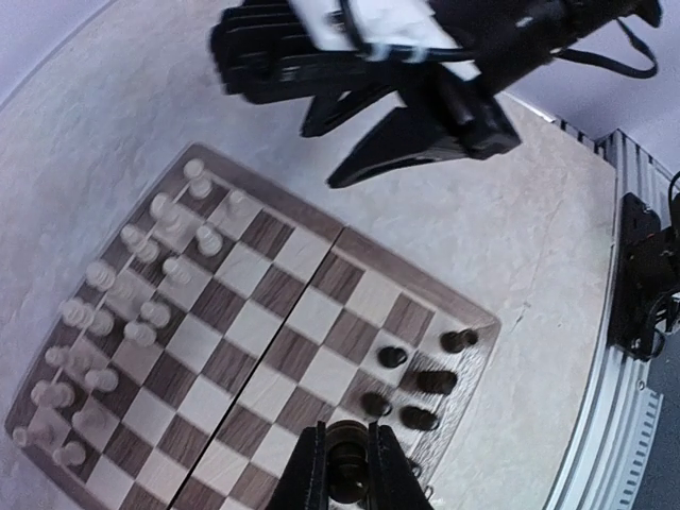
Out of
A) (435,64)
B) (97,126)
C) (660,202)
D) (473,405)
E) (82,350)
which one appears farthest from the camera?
(660,202)

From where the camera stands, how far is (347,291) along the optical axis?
26.0 cm

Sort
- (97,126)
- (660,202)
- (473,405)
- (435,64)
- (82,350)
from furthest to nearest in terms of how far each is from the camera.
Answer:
(660,202)
(97,126)
(473,405)
(82,350)
(435,64)

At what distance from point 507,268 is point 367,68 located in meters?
0.254

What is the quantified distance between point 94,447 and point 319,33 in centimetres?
27.5

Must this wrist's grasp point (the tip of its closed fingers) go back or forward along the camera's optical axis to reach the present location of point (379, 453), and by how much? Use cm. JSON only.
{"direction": "back", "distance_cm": 1.7}

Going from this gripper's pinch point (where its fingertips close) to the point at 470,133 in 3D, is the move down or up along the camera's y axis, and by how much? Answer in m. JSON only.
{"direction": "up", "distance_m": 0.101}

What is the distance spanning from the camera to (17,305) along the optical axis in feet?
0.782

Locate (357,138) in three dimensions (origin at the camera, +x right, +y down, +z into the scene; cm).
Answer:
(1.5, -10.8, 33.7)

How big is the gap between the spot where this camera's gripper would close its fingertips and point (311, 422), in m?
0.147

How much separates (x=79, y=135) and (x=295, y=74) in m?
0.322

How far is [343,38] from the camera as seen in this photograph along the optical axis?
9.6 centimetres

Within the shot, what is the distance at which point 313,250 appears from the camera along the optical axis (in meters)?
0.266

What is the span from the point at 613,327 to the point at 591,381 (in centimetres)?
6.1

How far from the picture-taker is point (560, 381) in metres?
0.285

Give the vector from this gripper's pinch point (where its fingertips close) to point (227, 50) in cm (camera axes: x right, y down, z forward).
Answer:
(-3.5, -11.1, 0.2)

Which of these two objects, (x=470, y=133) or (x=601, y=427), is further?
(x=601, y=427)

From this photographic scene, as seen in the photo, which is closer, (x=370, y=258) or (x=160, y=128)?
(x=370, y=258)

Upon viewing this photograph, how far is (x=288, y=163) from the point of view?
1.038 ft

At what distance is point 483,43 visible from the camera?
4.97 inches

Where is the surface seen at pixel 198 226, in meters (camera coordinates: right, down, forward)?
(-0.104, -0.021, 0.260)

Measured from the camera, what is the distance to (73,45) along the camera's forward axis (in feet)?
1.104

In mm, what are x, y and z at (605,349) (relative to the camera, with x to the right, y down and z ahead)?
(261, 92, 301)

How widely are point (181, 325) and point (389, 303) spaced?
14.5cm

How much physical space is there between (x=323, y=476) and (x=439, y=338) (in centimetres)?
19.9

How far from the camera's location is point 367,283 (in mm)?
264
